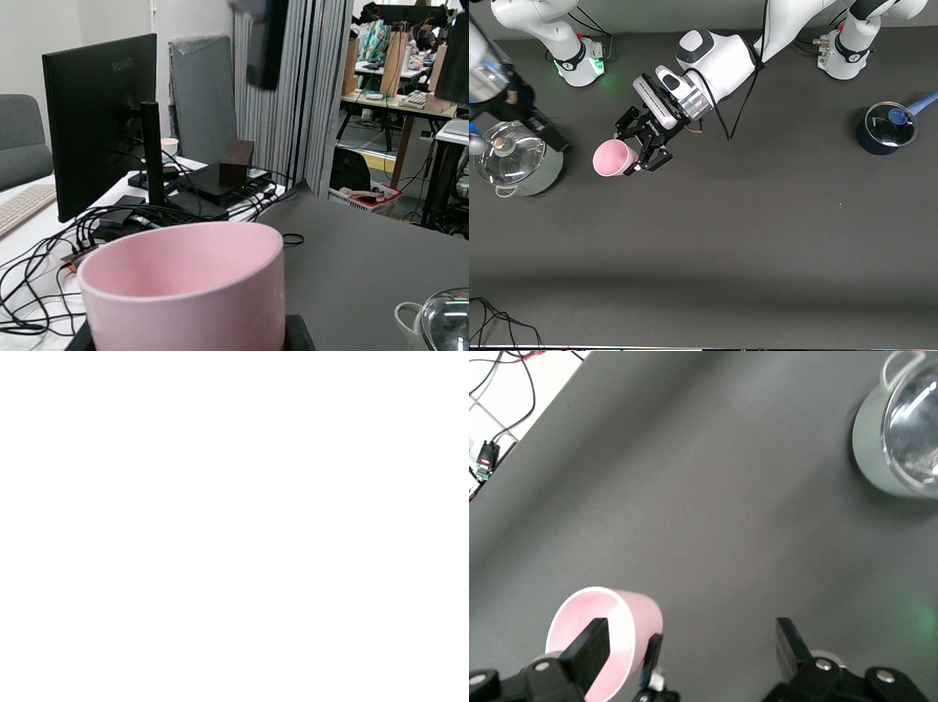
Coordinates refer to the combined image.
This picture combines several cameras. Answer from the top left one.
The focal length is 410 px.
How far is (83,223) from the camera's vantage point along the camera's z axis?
39.05 inches

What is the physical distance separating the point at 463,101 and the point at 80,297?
0.77 metres

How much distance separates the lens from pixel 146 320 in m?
0.11

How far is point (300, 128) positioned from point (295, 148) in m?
0.06

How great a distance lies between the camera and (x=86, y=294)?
117 mm

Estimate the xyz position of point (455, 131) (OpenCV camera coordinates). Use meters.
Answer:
(1.103, -0.218, 2.062)

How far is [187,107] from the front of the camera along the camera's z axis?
7.694 feet

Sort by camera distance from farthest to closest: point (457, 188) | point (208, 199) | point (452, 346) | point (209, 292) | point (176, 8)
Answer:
point (457, 188)
point (176, 8)
point (208, 199)
point (452, 346)
point (209, 292)

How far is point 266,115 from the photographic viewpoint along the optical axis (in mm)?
2609

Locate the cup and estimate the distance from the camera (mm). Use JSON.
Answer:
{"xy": [189, 339], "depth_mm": 108}

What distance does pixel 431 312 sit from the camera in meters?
0.59

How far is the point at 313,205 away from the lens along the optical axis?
3.965 ft

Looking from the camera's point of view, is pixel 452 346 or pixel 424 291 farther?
pixel 424 291

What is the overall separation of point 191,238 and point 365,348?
2.135 feet

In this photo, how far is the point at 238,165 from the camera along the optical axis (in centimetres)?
118.9

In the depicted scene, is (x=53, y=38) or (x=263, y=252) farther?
(x=53, y=38)

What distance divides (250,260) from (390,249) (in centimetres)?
94.7

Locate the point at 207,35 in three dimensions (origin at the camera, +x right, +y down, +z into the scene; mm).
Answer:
(-162, -825, 2431)
